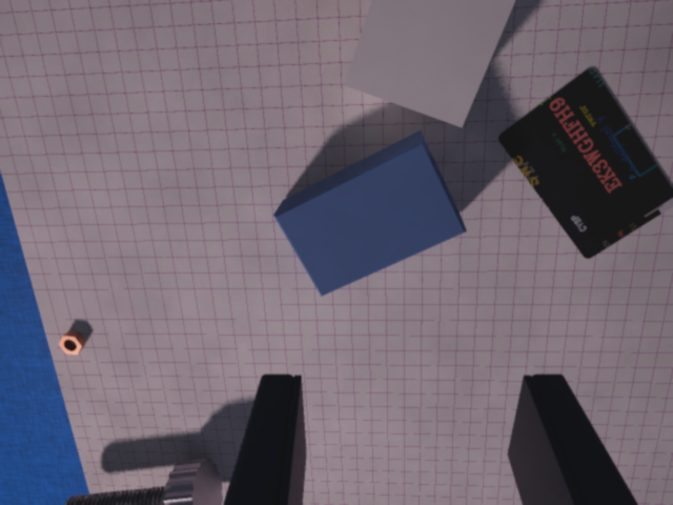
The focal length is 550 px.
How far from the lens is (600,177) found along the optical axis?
0.282 meters

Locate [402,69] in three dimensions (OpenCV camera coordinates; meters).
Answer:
(0.027, -0.074, 0.222)

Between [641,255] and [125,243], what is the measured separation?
289 millimetres

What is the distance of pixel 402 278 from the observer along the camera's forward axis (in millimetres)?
313

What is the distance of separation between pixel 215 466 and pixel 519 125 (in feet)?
0.952

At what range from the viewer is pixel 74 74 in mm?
287

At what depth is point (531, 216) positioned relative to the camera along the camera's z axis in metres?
0.293

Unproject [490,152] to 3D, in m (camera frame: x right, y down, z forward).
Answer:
(0.079, -0.052, 0.283)

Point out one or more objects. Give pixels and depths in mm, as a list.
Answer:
- card (588, 164): 280 mm
- nut (69, 345): 348 mm
- block (370, 215): 270 mm

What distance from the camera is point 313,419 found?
0.356 metres

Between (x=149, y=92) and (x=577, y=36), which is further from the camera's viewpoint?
(x=149, y=92)

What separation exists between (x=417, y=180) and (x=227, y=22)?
0.122 m

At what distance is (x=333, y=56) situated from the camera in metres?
0.272

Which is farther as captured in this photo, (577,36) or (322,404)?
(322,404)

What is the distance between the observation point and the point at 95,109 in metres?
0.293

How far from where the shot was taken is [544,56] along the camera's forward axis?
0.264 meters

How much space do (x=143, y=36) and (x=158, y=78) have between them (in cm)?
2.1

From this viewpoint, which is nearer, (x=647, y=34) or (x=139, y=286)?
(x=647, y=34)
